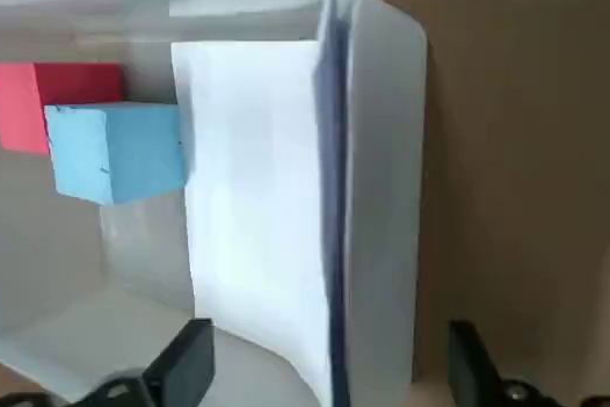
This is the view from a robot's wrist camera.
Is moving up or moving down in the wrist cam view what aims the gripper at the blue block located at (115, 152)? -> up
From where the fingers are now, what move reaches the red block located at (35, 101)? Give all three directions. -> left: 8.1 in, up: 3.4 in and forward: 5.8 in
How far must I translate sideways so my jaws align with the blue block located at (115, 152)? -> left: 5.7 in
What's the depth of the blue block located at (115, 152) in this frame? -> around 11.0 in
